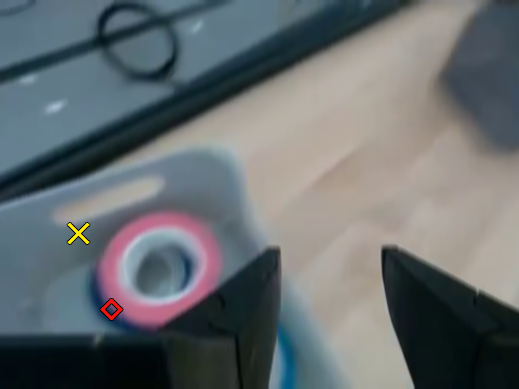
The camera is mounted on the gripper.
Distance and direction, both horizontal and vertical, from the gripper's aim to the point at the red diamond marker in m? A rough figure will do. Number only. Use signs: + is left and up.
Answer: [0.11, -0.06]
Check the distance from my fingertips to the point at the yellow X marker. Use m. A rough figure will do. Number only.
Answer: 0.16
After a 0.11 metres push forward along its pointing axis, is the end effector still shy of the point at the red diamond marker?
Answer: No
